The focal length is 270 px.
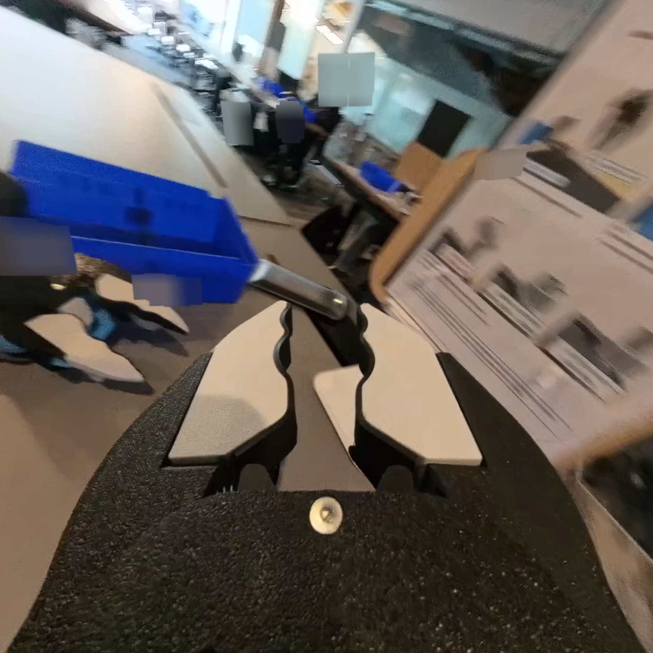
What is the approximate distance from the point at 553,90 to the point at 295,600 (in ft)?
1.474

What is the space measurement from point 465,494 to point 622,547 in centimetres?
280.3

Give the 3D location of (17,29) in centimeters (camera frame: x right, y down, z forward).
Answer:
(-103.6, -99.6, 91.8)

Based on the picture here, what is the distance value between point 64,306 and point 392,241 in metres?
0.399

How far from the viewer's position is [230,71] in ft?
10.011

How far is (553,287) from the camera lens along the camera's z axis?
290 millimetres

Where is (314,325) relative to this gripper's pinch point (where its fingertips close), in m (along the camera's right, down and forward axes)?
(-0.025, 0.008, 0.418)

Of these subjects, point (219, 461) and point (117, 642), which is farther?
point (219, 461)

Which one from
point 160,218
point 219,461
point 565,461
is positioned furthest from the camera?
point 160,218

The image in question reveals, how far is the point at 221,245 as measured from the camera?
1.785 feet

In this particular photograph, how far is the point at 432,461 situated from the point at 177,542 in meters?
0.051

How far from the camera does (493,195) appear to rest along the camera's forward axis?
32.5 centimetres

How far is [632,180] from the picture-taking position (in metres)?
0.250

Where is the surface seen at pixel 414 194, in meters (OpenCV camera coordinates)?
(0.593, -0.888, 1.841)

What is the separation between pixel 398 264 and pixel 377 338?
0.342 meters

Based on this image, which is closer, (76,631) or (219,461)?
(76,631)

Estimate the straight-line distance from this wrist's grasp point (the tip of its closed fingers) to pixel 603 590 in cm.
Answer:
12.1

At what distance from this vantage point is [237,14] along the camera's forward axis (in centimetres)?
465.5

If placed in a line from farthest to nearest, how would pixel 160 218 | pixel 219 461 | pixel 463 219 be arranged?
1. pixel 160 218
2. pixel 463 219
3. pixel 219 461

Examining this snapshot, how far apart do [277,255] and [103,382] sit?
469mm

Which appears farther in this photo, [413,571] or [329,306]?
[329,306]

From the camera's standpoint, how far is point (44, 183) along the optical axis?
40.4cm

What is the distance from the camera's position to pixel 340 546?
45 mm

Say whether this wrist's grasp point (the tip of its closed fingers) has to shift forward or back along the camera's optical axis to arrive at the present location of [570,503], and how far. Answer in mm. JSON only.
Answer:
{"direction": "back", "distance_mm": 89}

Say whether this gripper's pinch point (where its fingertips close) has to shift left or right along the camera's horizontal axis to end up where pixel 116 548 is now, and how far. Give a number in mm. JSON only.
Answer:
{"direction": "left", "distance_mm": 36}

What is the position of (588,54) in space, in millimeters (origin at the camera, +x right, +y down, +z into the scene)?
(257, -267, 269)

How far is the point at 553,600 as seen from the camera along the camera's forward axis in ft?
0.129
